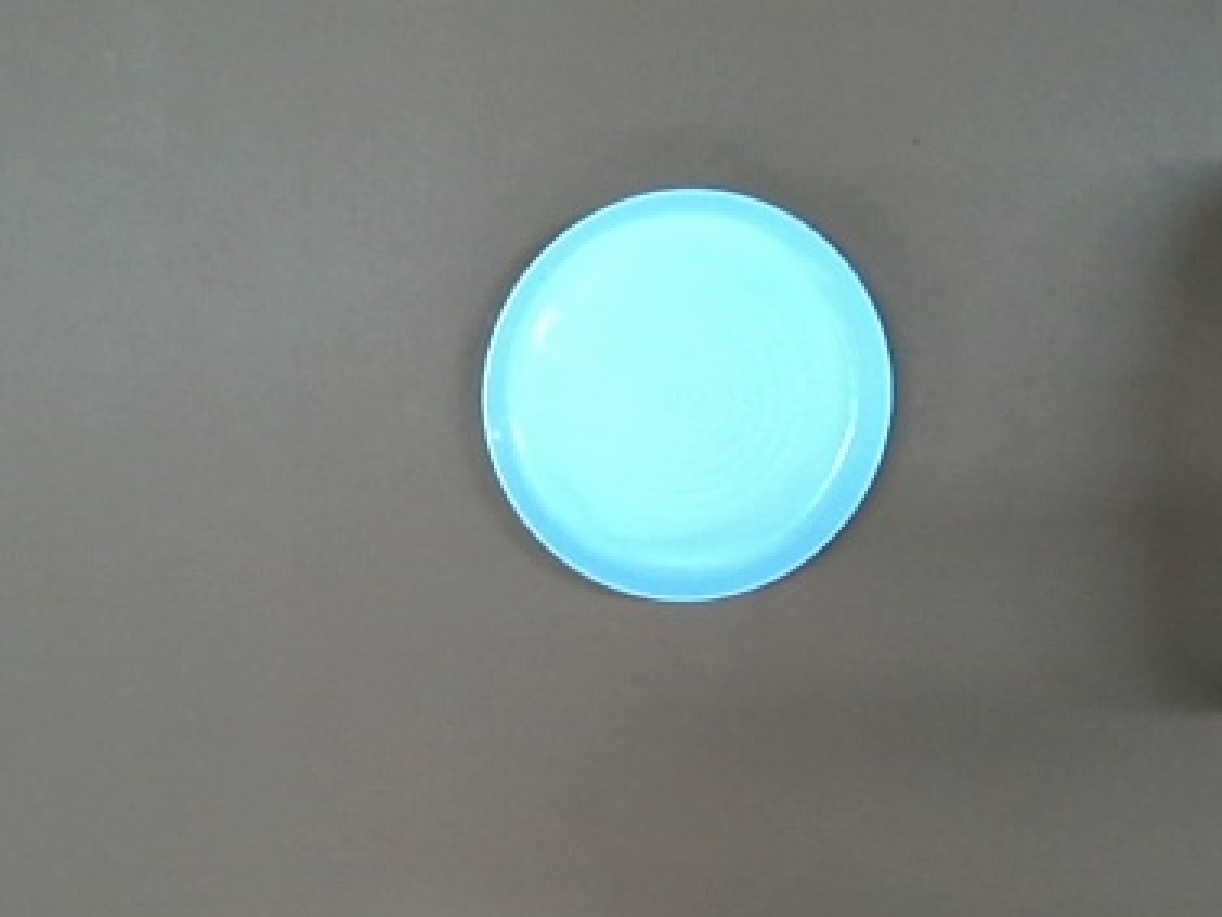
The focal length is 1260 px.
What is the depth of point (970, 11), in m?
0.554
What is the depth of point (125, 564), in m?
0.619
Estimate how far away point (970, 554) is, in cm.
59.9
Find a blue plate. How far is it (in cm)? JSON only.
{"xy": [687, 391], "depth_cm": 58.3}
